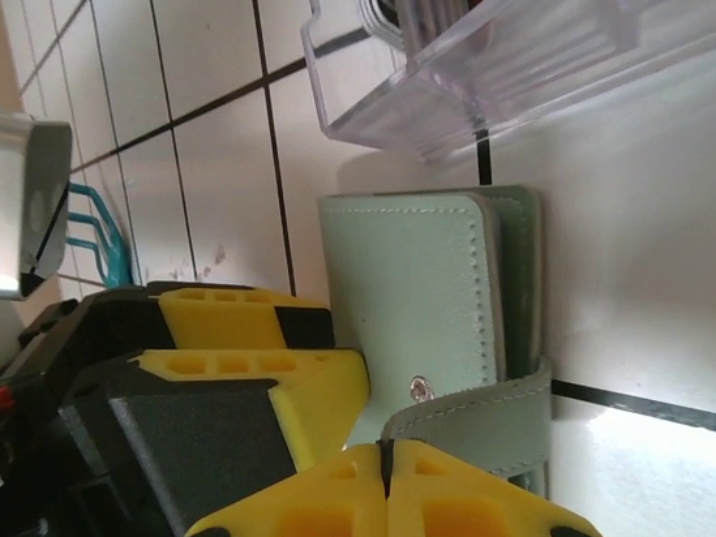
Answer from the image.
Q: Give me the direct distance from the spot at [635, 151] to the spot at [311, 282]. (in cm)
A: Close to 12.8 cm.
Q: Which of these two is further from the camera: the spot at [311, 282], the spot at [184, 400]?
A: The spot at [311, 282] is further away.
Q: Distance, the spot at [184, 400] to the spot at [124, 533] in cm?
A: They're about 4.6 cm apart.
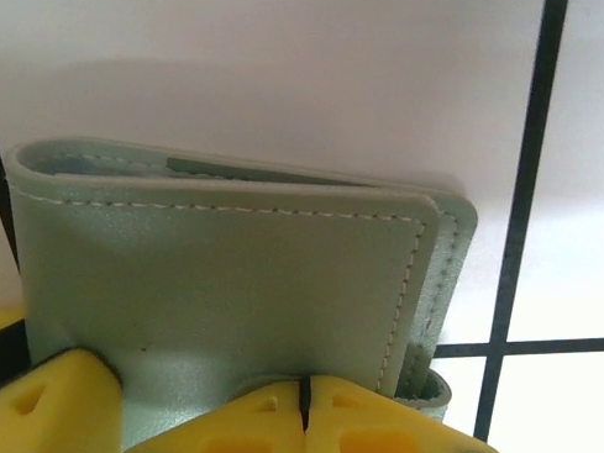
Q: Give me the direct distance from the spot at [460, 394] to the spot at [350, 145]. (in cm)
A: Close to 6.5 cm.
Q: Which of these two is further from the camera: the spot at [331, 227], the spot at [460, 394]?
A: The spot at [460, 394] is further away.
Q: Distance, the spot at [379, 375] to the spot at [331, 227] in cm?
A: They're about 3.2 cm apart.
